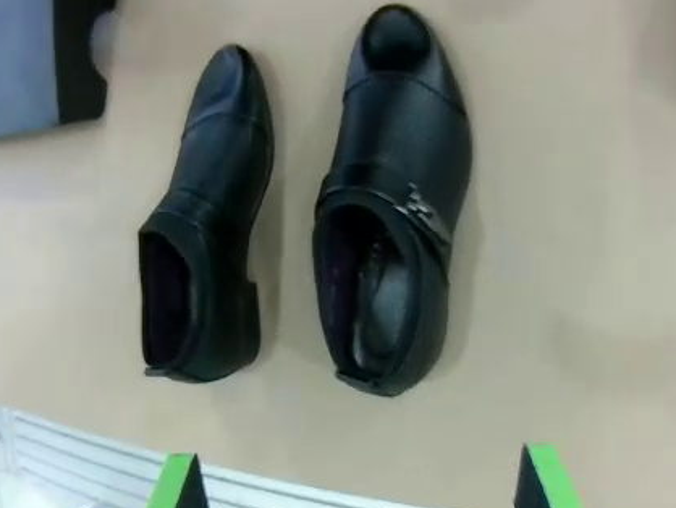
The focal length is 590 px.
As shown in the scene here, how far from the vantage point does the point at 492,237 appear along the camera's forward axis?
40.4 cm

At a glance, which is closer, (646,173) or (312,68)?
(646,173)

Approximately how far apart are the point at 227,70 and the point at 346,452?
32.3 centimetres

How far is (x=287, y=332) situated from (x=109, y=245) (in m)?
0.218

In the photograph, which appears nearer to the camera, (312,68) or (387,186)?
(387,186)

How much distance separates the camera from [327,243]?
363mm

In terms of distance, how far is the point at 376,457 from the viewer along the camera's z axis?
441 millimetres

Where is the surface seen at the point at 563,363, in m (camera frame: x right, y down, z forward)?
(0.156, 0.074, 0.382)

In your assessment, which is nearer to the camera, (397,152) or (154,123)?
(397,152)

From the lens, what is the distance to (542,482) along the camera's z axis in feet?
0.372

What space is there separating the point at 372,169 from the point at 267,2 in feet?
0.739

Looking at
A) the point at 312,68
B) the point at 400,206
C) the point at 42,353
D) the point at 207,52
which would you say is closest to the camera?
the point at 400,206

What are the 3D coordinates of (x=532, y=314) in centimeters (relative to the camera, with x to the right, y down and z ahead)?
(13.5, 4.1, 39.2)

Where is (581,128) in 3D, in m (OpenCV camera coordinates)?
(0.166, -0.088, 0.377)

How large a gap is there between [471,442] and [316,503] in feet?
0.911

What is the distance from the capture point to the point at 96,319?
56.9 centimetres

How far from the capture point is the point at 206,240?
407 millimetres

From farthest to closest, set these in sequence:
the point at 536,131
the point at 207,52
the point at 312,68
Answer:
the point at 207,52 → the point at 312,68 → the point at 536,131

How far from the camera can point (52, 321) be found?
1.971 feet

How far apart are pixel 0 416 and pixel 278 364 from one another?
0.698 metres

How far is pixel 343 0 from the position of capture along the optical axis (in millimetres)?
450

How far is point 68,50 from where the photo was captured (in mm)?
511

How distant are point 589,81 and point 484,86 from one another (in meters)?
0.076
